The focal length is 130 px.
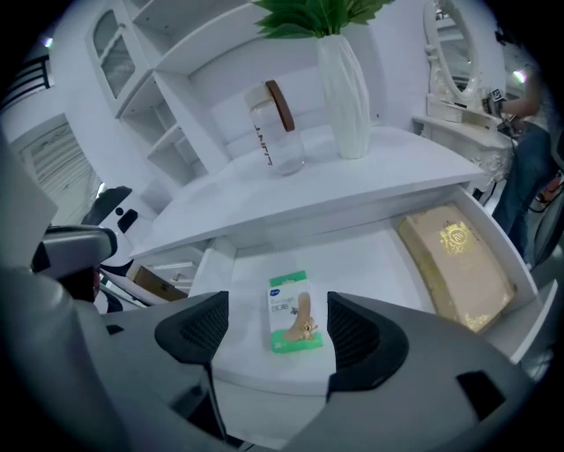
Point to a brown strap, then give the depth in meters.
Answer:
(280,106), 0.154 meters

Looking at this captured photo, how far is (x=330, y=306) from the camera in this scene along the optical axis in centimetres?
7.8

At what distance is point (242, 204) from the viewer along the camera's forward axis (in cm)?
22.0

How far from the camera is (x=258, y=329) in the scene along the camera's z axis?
0.613 ft

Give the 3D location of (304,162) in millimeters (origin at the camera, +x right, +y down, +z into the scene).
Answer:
(50, -133, 262)

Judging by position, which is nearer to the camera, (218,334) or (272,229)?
(218,334)

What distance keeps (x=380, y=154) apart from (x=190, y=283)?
63.0 cm

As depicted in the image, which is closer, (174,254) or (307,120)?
(174,254)

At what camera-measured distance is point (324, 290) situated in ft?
0.657

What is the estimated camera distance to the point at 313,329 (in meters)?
0.152

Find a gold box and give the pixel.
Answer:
(454,255)

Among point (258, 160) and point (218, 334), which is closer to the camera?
point (218, 334)

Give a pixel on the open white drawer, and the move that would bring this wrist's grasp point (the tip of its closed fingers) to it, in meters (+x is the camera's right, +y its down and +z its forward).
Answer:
(375, 255), offset (0.176, -0.001, 0.099)

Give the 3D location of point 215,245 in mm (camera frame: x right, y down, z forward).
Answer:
(-138, 41, 265)

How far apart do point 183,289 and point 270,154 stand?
1.929ft

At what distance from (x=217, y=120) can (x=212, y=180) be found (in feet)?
1.222

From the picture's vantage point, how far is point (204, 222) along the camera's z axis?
228 mm

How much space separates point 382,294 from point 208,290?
0.295 metres

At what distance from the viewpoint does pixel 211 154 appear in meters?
0.499

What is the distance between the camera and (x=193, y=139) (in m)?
0.402
